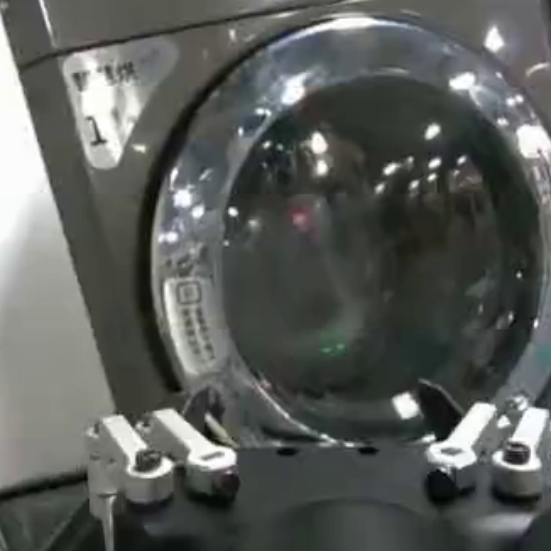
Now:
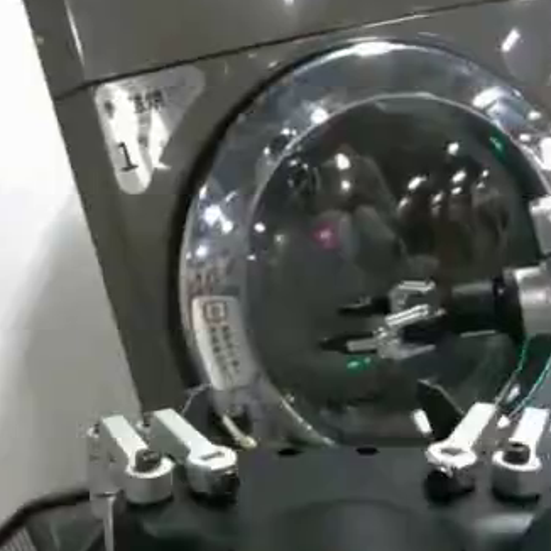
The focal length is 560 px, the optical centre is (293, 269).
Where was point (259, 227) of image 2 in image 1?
[233, 211]
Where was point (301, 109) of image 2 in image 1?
[279, 85]
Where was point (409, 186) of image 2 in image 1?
[385, 172]
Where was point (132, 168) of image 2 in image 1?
[102, 142]
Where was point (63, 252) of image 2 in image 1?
[32, 238]
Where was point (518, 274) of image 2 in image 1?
moved
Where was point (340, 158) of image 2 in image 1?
[317, 138]
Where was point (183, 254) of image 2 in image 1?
[154, 236]
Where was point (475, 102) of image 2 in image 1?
[457, 83]
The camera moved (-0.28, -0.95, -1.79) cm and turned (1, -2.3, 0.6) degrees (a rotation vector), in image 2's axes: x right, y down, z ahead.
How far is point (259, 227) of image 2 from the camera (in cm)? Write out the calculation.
Same point in image 1: (233, 211)
Lens distortion: small
Corrected for the turn = (233, 211) rotated by (-1, 2.3, -0.6) degrees = (255, 222)
Shift in y = 222 - 227 = -5 px, too small to triangulate
Depth by eye: about 68.3 cm
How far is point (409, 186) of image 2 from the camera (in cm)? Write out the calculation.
Same point in image 1: (385, 172)
Lens distortion: small
Corrected for the turn = (385, 172) rotated by (-1, 2.3, -0.6) degrees = (407, 180)
Shift in y = 180 - 186 = -6 px, too small to triangulate
Depth by eye: about 73.1 cm
